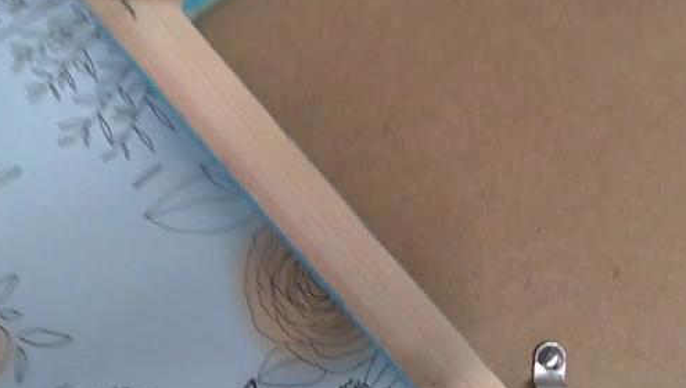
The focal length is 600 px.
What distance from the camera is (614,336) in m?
0.14

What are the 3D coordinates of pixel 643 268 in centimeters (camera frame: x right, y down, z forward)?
(7.3, 1.8, 14.1)

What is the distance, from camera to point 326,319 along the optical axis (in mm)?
143

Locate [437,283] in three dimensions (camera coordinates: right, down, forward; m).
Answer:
(0.022, 0.020, 0.135)

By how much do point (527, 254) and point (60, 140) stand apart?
0.11 meters

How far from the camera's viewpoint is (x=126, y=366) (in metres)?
0.14

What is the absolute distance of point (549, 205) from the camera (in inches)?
5.55

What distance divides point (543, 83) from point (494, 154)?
2.3 cm

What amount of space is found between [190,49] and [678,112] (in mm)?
120

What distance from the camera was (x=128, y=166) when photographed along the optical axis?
0.477 feet

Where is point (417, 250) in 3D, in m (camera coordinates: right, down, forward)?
(0.017, 0.013, 0.136)

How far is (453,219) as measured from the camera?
0.14m

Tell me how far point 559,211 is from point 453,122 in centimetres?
3.3

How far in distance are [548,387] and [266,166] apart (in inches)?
3.17

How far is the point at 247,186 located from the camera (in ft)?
0.42

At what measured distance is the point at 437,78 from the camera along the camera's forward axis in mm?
143

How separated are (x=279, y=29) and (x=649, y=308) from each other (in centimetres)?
11.1

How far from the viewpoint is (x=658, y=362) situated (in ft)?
0.45
